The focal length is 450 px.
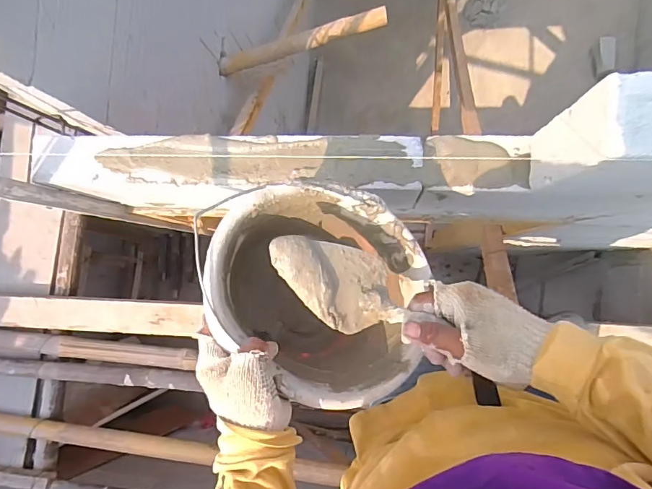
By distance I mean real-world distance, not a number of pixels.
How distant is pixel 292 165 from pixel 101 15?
20.29 inches

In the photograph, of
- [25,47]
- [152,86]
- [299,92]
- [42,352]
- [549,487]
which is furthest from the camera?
[299,92]

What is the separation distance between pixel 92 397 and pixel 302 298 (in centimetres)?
232.2

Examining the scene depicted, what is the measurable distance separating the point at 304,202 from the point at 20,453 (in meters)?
1.501

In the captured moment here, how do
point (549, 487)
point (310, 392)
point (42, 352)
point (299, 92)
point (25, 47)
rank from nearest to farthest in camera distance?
point (549, 487), point (310, 392), point (25, 47), point (42, 352), point (299, 92)

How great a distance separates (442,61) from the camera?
2658mm

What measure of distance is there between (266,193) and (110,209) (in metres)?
0.530

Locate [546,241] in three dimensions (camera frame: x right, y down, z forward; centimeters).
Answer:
(67.6, -0.8, 142.6)

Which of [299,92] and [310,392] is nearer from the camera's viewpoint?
[310,392]

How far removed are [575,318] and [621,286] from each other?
56.6 centimetres

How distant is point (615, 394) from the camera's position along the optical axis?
0.342m

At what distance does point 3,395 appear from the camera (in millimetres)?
1409

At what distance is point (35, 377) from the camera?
137.9 centimetres

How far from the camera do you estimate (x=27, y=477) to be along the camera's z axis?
4.545 feet

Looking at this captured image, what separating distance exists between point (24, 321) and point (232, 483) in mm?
1307

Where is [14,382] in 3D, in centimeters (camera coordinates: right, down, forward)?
(-100.6, 44.4, 138.8)

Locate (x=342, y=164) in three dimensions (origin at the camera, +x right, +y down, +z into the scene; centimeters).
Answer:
(2.2, -11.1, 63.3)

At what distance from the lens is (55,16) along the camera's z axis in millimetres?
718

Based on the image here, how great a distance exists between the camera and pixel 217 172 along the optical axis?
0.645 m

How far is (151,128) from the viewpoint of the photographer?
104.4 cm

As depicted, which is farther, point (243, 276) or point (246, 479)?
point (243, 276)

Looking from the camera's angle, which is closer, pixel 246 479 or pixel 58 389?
pixel 246 479

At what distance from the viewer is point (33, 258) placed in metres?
1.414
